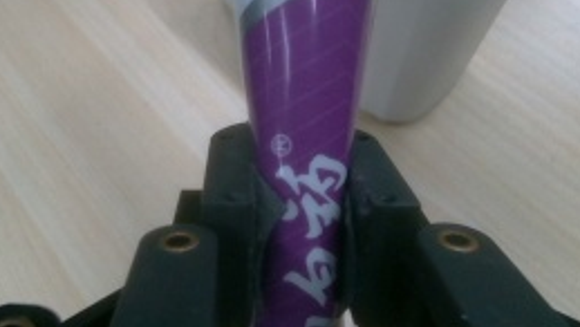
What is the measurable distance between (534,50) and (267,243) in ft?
0.85

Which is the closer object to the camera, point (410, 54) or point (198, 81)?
point (410, 54)

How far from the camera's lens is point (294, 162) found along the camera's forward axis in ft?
0.27

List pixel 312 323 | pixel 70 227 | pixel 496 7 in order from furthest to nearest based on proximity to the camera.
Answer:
pixel 70 227 > pixel 496 7 > pixel 312 323

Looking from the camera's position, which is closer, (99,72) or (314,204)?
(314,204)

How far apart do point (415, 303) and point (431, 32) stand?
144 mm

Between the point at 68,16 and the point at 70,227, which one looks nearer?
the point at 70,227

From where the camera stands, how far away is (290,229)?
8.1cm

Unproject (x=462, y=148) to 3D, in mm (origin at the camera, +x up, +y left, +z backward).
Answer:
(8, -87, -258)

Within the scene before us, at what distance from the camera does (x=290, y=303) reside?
0.08 meters

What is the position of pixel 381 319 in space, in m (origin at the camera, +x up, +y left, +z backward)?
(-0.025, -0.014, -0.081)

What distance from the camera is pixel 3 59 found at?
0.27m

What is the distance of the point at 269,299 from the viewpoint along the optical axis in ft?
0.27

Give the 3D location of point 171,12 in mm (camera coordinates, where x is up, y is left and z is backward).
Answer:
(93, 73, -287)

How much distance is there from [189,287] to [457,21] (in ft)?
0.55

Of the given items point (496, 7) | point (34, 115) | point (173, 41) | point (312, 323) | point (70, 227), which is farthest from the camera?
point (173, 41)

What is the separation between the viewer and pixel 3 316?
5.9cm

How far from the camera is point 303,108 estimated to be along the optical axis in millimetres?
81

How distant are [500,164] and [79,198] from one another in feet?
0.69

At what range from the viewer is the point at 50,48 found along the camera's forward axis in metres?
0.27

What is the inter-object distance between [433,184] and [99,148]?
0.561ft

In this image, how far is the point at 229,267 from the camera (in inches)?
3.01

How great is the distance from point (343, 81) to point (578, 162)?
0.22 metres
